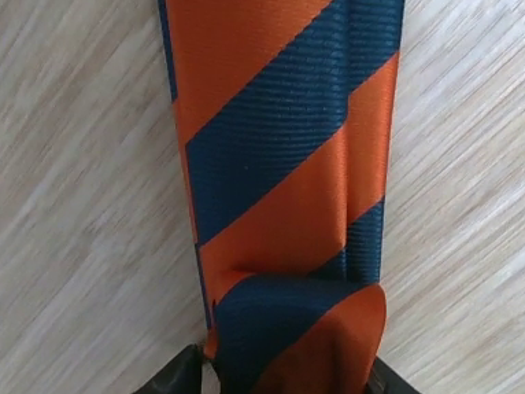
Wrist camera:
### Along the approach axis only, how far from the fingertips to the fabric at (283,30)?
12 mm

